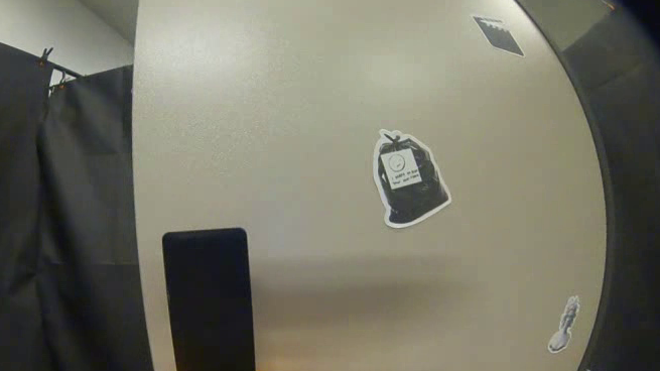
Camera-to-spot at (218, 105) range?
Somewhere near 188 mm.
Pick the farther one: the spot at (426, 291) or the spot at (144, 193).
The spot at (426, 291), it's more distant.
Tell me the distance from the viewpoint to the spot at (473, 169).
213 mm, roughly.
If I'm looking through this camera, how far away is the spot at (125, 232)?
It's roughly 393 mm from the lens.
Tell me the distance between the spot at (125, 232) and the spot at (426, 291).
Around 402 mm, point to point.
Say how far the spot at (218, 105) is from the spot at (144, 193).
It's about 75 mm.
